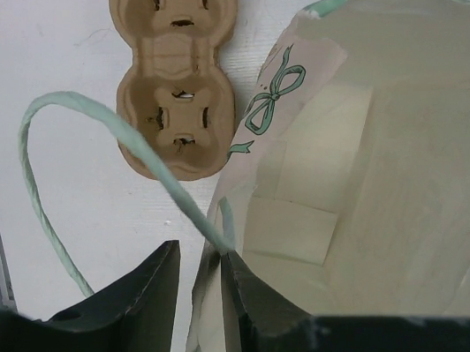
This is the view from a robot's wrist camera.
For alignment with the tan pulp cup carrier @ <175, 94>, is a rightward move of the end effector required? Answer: No.
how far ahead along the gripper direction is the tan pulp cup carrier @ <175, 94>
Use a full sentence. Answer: To be level with the tan pulp cup carrier @ <175, 94>, the gripper must still advance 224 millimeters.
